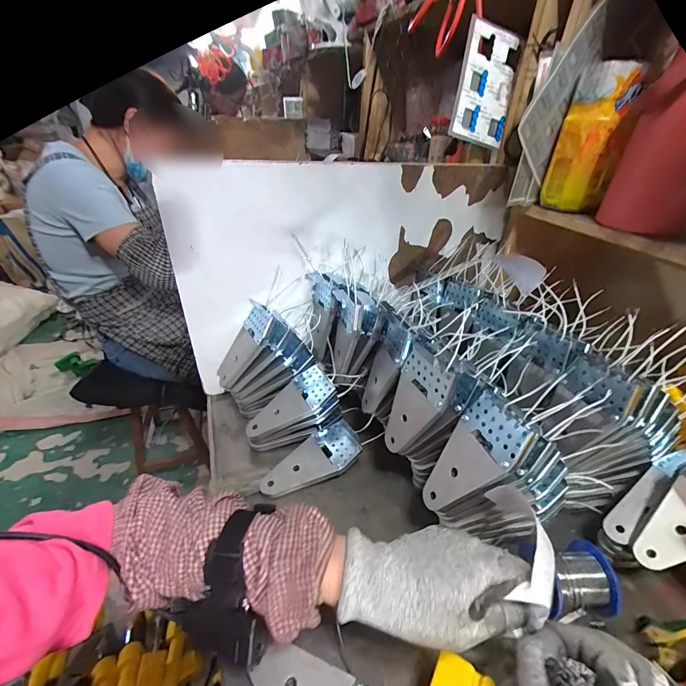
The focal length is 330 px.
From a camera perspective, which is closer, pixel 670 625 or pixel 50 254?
pixel 670 625

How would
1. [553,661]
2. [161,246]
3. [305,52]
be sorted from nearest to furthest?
[553,661], [161,246], [305,52]

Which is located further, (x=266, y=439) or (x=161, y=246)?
(x=161, y=246)

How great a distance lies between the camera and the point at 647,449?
36.8 cm

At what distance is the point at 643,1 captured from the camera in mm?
416

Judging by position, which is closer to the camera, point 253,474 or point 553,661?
point 553,661

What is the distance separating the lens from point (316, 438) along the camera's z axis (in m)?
0.480

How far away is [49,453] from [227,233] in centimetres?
145.6

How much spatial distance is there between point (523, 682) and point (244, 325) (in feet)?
1.551

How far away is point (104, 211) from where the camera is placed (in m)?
0.780

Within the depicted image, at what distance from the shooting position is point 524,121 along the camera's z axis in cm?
42.8

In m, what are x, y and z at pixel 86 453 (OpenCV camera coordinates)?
(-1.050, 0.454, 1.363)

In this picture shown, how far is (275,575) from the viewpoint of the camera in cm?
25.0

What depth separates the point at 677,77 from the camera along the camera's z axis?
0.335 metres

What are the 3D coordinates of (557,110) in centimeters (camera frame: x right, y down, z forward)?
(28.8, -31.2, 44.8)

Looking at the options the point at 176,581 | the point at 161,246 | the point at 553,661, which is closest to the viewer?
the point at 553,661

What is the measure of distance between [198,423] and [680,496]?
1.379 m

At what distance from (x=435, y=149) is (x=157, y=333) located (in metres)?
0.852

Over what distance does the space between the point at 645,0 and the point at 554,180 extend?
217 mm

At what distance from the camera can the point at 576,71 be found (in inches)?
16.81

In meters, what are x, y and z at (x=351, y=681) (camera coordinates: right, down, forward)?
(0.007, 0.277, 0.273)

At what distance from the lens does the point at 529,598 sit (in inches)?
9.51

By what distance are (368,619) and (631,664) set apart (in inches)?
6.75
